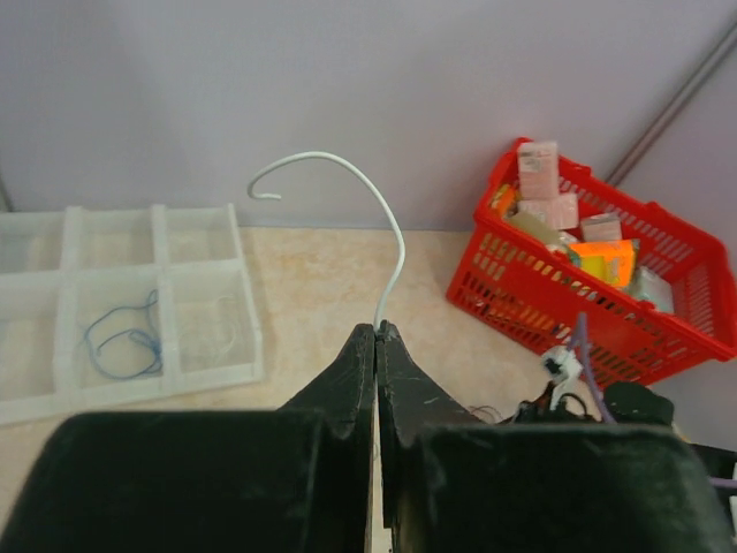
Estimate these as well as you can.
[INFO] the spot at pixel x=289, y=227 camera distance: 0.907 m
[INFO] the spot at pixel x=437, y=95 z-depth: 0.768 m
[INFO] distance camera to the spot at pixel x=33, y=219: 0.717 m
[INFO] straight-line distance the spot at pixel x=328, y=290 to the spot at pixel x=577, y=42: 0.607 m
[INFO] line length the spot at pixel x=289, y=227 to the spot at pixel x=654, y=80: 0.767 m
